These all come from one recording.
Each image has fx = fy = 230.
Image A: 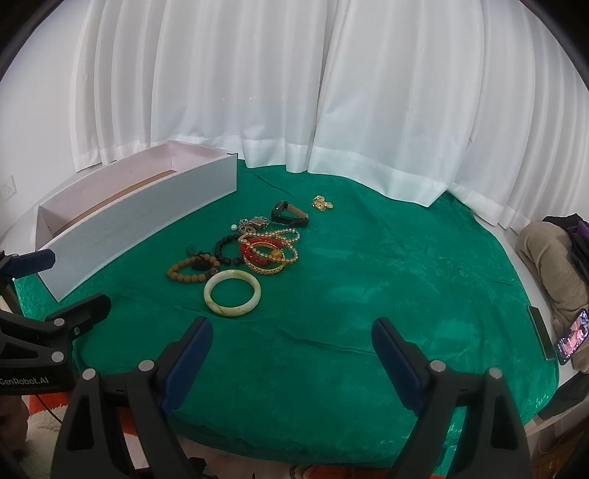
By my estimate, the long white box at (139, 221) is 0.355 m from the camera.
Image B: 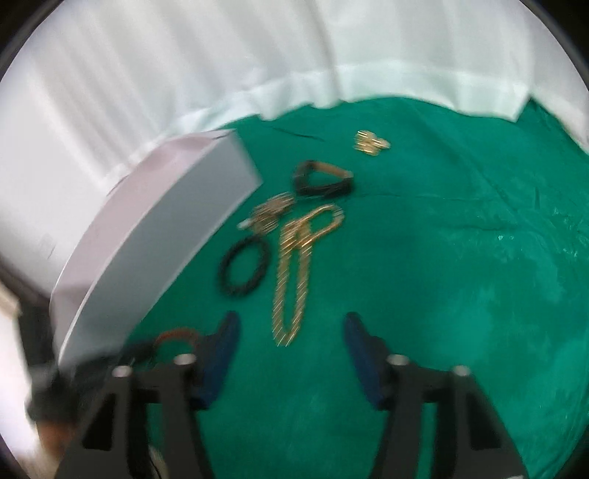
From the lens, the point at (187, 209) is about 0.268 m away.
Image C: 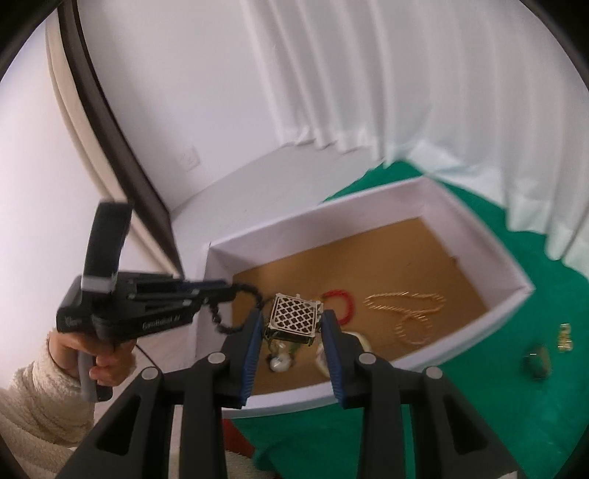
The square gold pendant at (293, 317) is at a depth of 0.122 m.
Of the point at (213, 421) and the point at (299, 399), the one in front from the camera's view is the point at (213, 421).
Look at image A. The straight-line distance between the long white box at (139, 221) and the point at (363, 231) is 0.459 m.
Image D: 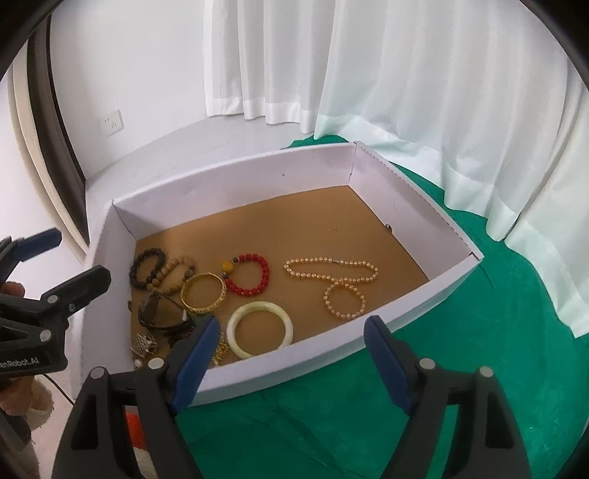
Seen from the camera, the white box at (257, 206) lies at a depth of 0.399 m.
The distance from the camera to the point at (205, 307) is 0.264 m.
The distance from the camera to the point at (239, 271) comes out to 0.310 m.
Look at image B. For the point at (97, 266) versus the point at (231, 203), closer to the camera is the point at (231, 203).
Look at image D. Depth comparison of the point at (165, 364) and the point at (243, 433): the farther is the point at (243, 433).
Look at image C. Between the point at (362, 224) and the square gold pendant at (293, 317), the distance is 0.376 m.
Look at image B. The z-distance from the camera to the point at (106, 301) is 0.212 m.
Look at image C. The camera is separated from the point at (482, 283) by 0.280 m.
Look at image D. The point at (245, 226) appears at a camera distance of 0.367 m.
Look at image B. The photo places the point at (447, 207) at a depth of 0.208 m.
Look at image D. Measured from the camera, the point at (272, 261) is 0.320 m away.
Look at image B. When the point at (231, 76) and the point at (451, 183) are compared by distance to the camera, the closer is the point at (451, 183).
